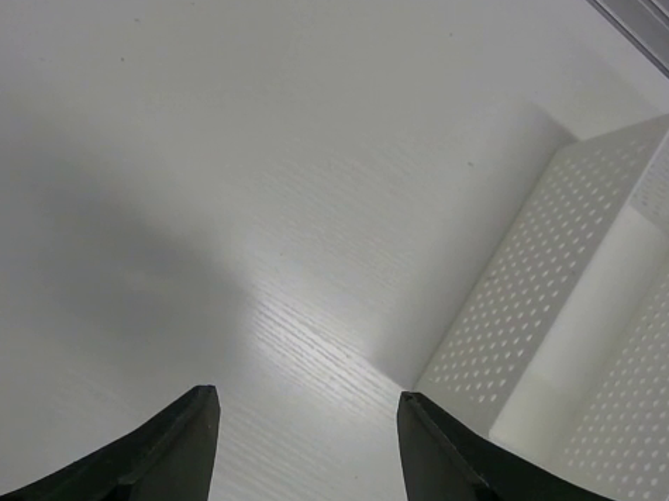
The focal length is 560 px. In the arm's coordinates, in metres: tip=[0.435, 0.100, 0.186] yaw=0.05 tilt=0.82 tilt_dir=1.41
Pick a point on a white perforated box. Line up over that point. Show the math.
White perforated box: pixel (595, 352)
Going straight down, the gripper lands at: (237, 340)
Error right in the image ≈ 0.258 m
Error up in the image ≈ -0.016 m
Image right, in the arm's axes = (cos(yaw), sin(yaw)) = (cos(0.05), sin(0.05)) = (0.999, 0.050)
Image up, in the arm's axes = (-sin(yaw), cos(yaw)) = (-0.050, 0.999)
Move = error right × image right + error up × image up = 0.258 × (0.999, 0.050) + (-0.016) × (-0.050, 0.999) = (0.259, -0.003) m
New position = tip + move = (0.435, 0.100) + (0.259, -0.003) = (0.694, 0.097) m
Length of the move = √(0.259² + (-0.003)²) = 0.259 m
Lined up before moving (within 0.02 m)? 0.259 ≥ 0.02, so no
